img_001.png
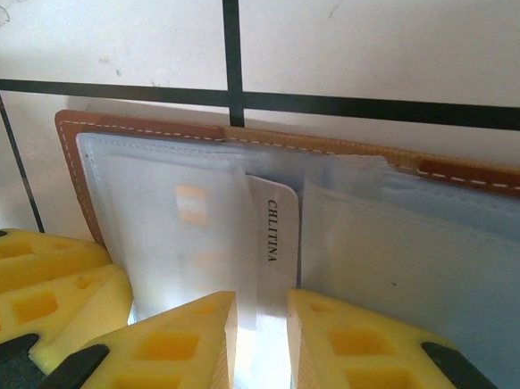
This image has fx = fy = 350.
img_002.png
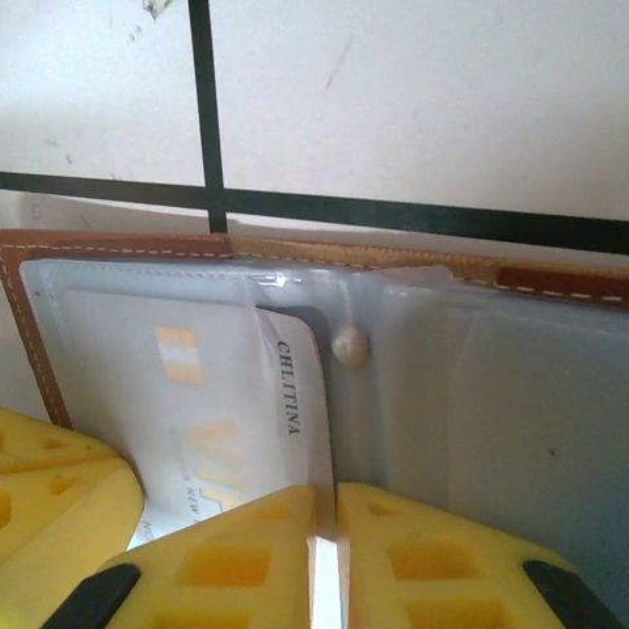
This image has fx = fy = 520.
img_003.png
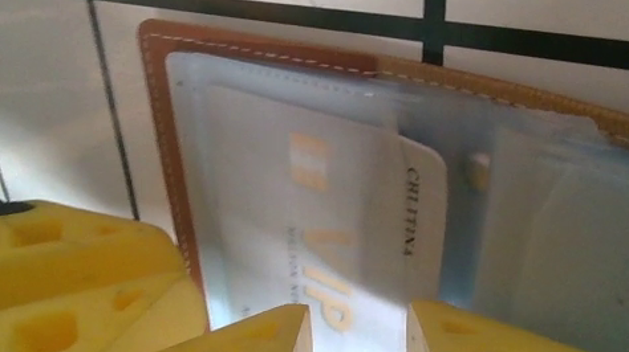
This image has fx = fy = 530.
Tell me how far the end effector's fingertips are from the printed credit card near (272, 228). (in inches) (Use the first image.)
0.9 in from the fingertips.
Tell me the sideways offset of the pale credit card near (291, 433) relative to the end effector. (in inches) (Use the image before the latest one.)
0.3 in left.
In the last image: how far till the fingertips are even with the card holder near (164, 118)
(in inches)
1.8 in.
